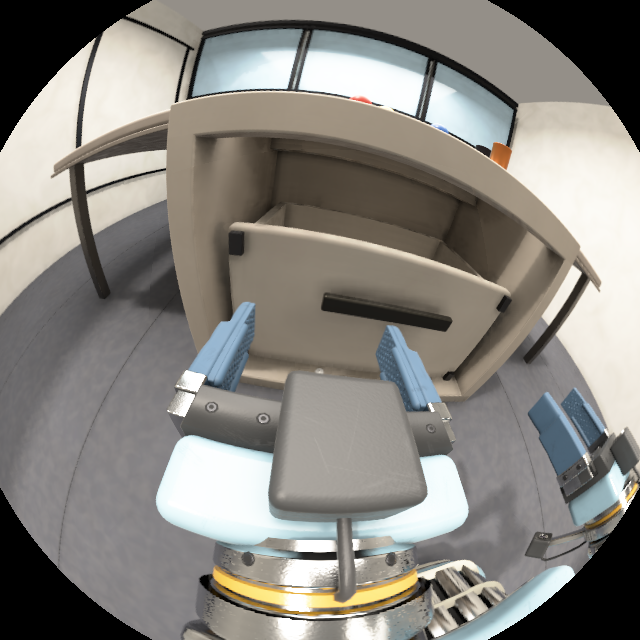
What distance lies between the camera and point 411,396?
3.85 inches

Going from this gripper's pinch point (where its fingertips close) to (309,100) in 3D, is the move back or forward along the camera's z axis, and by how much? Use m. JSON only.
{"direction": "forward", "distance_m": 0.028}

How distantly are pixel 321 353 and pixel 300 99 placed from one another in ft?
1.930

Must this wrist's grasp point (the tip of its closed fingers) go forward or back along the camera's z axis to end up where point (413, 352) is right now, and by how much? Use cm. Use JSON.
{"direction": "back", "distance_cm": 3.0}

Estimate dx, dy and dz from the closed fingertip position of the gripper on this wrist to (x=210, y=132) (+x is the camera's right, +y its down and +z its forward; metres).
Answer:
(-0.162, -0.286, 0.050)

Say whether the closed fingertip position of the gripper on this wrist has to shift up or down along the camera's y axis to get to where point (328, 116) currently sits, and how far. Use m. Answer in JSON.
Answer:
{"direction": "up", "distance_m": 0.282}

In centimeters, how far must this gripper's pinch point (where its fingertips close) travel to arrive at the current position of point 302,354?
48.0

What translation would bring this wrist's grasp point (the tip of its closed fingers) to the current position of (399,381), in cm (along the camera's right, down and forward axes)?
(4.7, 2.9, -3.9)

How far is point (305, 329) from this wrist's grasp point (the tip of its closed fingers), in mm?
406

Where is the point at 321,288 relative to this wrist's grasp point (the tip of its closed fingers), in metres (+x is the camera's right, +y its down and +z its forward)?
(0.004, -0.077, 0.321)

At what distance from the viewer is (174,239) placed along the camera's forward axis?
0.322 m

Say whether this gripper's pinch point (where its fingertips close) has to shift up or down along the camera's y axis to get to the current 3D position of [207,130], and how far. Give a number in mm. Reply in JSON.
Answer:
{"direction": "up", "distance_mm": 289}

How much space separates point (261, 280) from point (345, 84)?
3337mm

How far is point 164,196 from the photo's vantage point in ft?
7.759

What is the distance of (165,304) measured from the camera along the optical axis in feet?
2.601

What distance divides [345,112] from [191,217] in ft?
0.959

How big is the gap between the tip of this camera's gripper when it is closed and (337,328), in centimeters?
40.0

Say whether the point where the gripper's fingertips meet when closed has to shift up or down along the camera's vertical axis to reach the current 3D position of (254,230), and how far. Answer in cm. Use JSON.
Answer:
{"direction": "up", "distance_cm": 18.6}

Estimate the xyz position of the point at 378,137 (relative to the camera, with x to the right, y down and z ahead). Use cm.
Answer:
(8.1, -25.2, 21.8)

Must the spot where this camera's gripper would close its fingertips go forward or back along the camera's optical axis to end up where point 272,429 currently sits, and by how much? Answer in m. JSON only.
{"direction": "back", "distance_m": 0.098}
